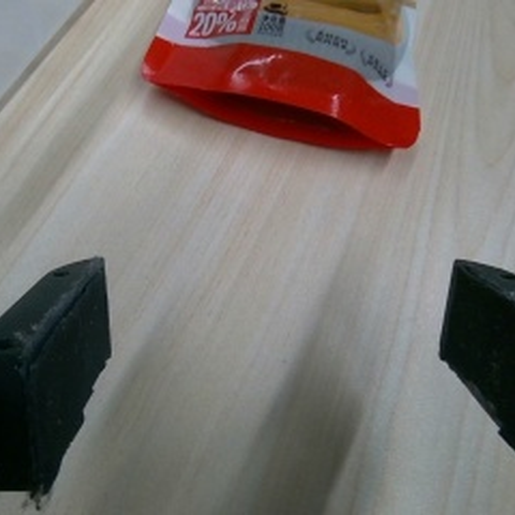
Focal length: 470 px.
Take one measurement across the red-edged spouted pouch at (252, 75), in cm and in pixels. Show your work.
Physical size: about 9.7 cm
Edges: (142, 75), (415, 75)
Apparent size = 415 - 142 = 273 px
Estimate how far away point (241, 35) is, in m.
0.150
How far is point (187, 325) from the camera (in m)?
0.127
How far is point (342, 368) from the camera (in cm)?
12.7
